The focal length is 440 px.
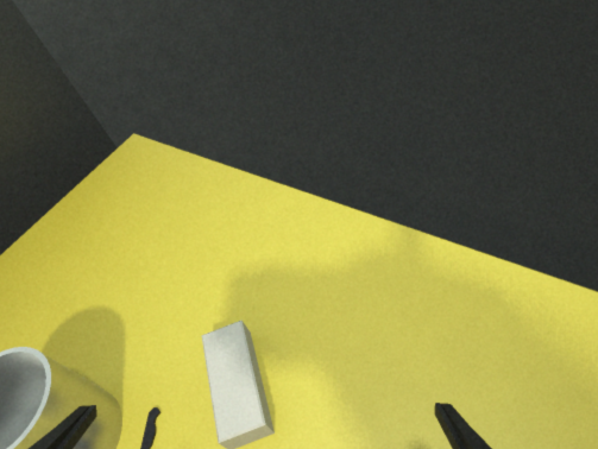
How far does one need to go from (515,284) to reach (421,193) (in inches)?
40.99

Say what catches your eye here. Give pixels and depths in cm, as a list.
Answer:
- mug (11, 408): 29.2 cm
- block (235, 386): 28.3 cm

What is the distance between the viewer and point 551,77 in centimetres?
149.7

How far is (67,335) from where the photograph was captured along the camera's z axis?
36.3 centimetres

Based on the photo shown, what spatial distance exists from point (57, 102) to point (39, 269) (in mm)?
229

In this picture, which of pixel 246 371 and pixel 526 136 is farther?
pixel 526 136

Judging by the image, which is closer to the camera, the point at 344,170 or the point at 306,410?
the point at 306,410

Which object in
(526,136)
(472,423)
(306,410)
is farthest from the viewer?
(526,136)

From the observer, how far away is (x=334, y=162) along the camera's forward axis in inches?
58.08

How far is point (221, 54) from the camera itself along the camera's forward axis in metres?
2.085

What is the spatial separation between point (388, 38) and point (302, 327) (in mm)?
1805

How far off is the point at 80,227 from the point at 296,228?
0.734 ft

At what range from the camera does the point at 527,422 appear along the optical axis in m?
0.257

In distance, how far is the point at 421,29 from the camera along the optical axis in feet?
6.066

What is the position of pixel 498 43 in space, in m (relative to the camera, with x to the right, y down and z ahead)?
(0.768, -0.697, 1.676)

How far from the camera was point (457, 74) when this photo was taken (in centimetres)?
161.7

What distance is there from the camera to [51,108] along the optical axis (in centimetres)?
53.0

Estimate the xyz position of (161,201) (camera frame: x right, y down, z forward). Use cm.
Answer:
(-13.7, -2.3, 43.7)
